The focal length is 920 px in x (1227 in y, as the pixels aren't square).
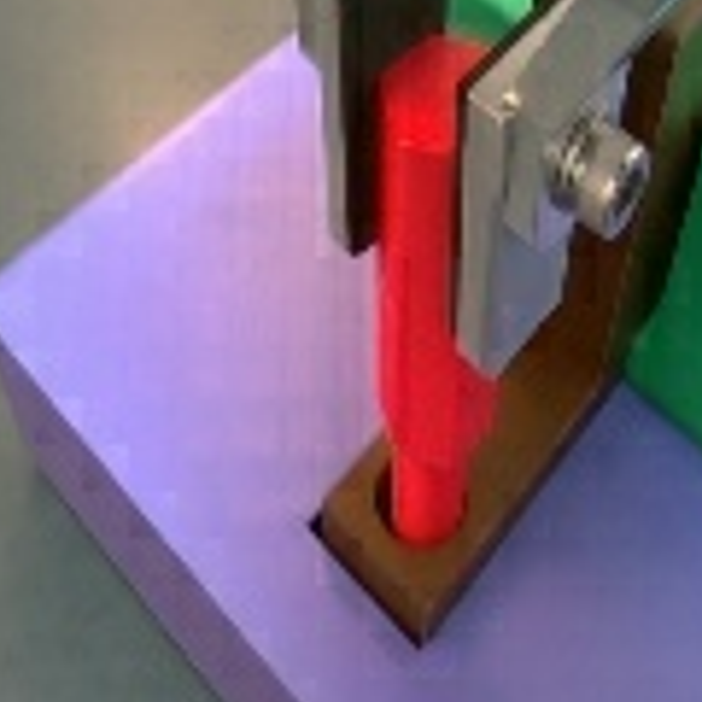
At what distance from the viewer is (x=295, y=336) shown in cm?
22.6

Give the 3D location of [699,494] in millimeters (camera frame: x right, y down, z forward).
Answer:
(79, 24, 202)

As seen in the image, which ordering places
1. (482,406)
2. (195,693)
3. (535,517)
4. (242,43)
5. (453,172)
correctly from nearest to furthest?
(453,172) → (482,406) → (535,517) → (195,693) → (242,43)

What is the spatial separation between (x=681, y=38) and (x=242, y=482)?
113 mm

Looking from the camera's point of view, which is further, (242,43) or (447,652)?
(242,43)

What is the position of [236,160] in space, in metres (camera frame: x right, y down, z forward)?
(-0.031, -0.039, 0.257)

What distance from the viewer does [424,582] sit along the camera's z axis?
18.1 cm

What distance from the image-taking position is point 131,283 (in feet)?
0.771

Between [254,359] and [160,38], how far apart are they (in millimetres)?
184

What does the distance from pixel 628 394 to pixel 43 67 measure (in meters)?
0.252

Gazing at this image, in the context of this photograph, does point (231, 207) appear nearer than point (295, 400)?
No

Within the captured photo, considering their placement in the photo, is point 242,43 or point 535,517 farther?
point 242,43

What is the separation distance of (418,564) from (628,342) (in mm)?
65

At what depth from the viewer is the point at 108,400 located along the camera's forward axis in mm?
217

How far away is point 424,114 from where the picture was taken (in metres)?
0.144

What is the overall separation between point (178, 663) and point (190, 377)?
0.202 feet

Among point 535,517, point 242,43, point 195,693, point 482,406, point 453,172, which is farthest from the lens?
point 242,43

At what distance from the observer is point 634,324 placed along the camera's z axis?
204 mm

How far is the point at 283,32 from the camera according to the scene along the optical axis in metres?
0.372

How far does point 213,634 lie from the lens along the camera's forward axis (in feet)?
0.680

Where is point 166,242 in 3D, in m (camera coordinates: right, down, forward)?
(-0.048, -0.021, 0.242)

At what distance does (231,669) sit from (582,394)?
0.304 ft

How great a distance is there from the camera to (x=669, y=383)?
0.207 metres
